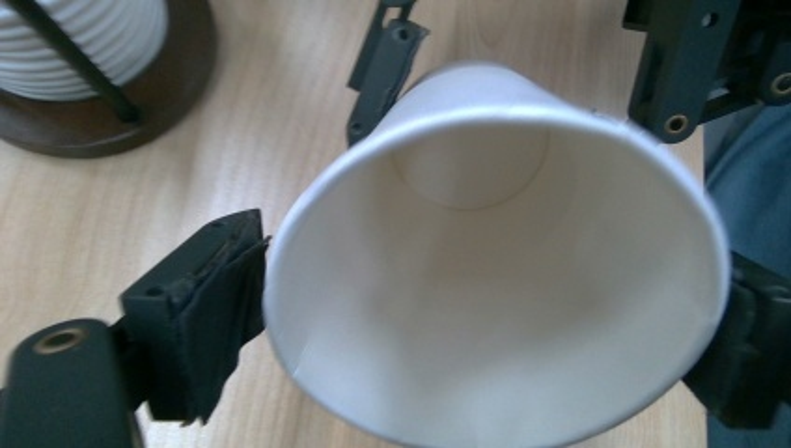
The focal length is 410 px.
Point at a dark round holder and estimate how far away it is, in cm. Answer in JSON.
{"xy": [75, 129], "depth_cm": 15.7}
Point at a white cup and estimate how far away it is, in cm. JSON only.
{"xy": [500, 350], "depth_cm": 9.1}
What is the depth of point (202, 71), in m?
0.173
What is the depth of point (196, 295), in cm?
6.5
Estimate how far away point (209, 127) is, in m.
0.178
